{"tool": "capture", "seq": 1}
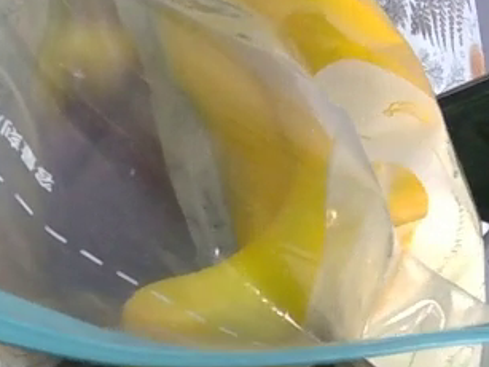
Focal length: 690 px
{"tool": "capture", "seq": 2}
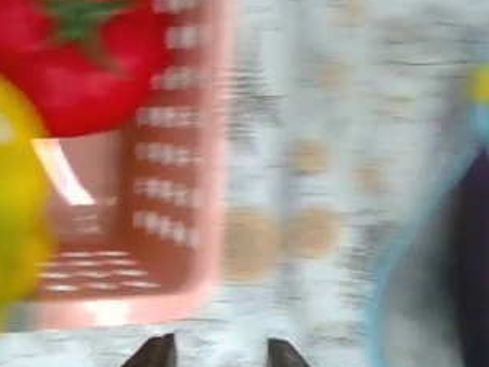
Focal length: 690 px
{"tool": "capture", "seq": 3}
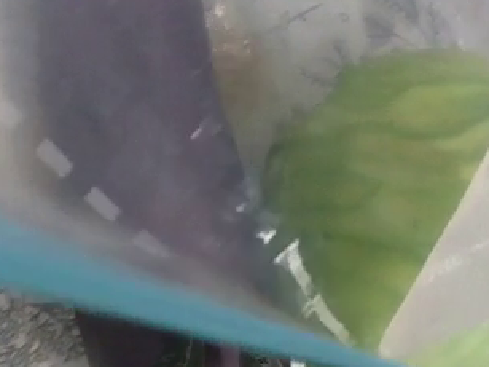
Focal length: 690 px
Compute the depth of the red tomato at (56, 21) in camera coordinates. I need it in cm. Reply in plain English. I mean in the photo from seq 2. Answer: Roughly 23.6 centimetres from the viewpoint.
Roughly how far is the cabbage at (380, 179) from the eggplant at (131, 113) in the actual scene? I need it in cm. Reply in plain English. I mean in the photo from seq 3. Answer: Close to 6.8 centimetres.
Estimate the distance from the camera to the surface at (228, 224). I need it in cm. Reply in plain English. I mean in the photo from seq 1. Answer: 14.9 centimetres or so.
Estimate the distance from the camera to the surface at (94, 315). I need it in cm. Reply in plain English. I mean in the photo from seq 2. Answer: 23.3 centimetres from the camera.
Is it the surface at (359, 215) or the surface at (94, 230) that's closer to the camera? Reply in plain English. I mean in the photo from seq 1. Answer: Should be the surface at (359, 215).
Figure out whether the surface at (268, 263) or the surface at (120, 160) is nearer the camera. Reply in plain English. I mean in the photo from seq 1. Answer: It looks like the surface at (268, 263) is nearer.
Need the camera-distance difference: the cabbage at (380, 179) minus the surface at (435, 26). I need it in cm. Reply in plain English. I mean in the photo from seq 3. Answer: -8.5 centimetres, approximately.
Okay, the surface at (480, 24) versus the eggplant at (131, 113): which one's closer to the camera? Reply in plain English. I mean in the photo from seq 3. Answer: The eggplant at (131, 113) is closest.
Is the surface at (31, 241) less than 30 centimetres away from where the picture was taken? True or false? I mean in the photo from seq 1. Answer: True
